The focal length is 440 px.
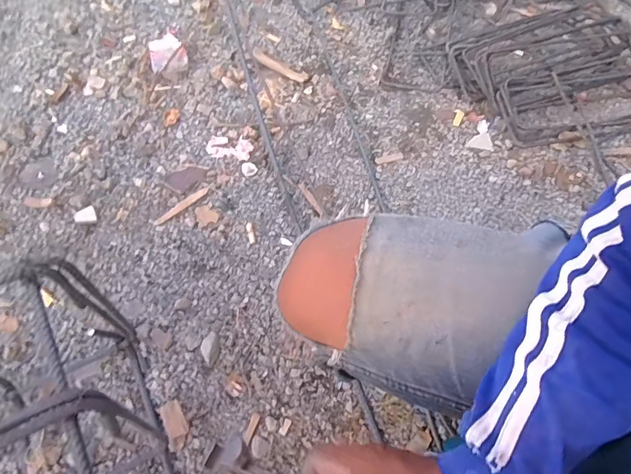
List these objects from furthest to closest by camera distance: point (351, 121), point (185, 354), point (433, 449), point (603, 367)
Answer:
point (351, 121) → point (185, 354) → point (433, 449) → point (603, 367)

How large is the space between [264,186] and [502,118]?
48.4 cm

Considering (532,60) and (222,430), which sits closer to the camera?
(222,430)

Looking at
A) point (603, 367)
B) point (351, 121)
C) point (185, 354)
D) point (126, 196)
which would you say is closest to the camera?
point (603, 367)

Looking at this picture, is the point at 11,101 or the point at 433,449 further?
the point at 11,101

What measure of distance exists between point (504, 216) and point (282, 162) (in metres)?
0.408

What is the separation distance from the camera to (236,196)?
2.567 feet

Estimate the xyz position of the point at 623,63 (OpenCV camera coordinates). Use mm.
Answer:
(647, -365, 921)

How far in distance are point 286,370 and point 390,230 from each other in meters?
0.338

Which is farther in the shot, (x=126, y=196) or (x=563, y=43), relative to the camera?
(x=563, y=43)

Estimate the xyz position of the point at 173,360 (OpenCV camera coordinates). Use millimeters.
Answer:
(-206, 179, 636)

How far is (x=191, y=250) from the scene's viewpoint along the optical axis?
2.412 feet

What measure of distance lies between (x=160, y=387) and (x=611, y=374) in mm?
541

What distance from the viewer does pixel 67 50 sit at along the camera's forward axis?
98.5cm

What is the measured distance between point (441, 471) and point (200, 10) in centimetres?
110.1

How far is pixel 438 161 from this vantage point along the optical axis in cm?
82.2

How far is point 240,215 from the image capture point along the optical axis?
76.4 cm

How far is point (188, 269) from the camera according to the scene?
2.354ft

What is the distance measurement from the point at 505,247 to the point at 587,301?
9.7cm

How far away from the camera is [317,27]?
102.7 cm

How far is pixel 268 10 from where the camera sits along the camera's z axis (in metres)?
1.052

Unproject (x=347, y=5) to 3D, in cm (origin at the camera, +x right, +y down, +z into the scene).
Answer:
(7.8, -55.8, 105.9)

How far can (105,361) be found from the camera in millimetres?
637
